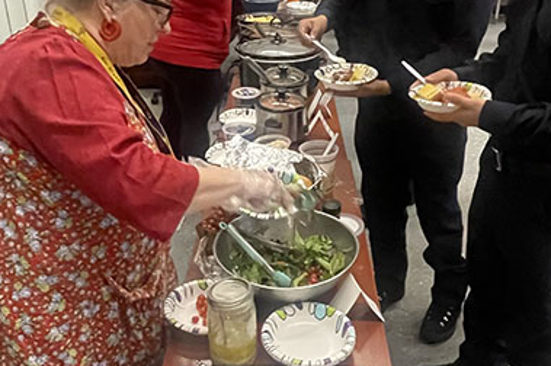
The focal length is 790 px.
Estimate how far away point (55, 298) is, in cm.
142.9
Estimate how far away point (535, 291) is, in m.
1.836
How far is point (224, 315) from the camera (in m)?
1.433
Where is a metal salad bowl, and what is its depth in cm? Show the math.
Location: (271, 233)
Opposite edges: (212, 250), (356, 254)
Apparent size = √((356 − 212)² + (254 − 250)²) = 144 px
Physical size ≈ 32.9 cm
Depth = focal length × physical size / apparent size = 790 × 32.9 / 144 = 180.5 cm
